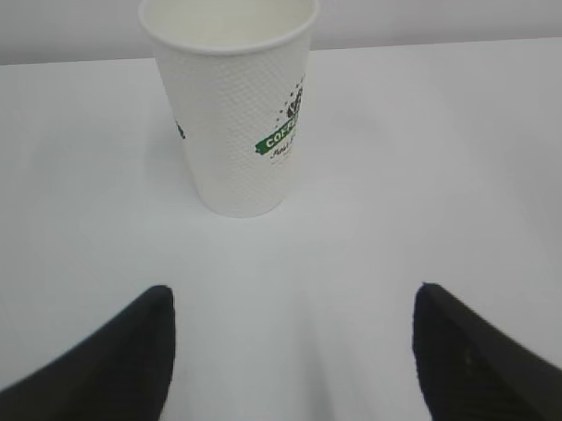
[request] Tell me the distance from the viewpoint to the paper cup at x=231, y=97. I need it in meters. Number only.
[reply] 0.206
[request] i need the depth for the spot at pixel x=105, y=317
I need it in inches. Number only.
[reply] 9.0
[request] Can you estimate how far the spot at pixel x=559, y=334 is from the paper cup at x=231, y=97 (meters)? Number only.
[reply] 0.196
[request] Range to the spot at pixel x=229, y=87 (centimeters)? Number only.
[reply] 20.1
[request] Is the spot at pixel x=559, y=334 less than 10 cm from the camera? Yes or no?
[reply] No.
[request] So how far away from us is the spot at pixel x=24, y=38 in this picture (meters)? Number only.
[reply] 0.415
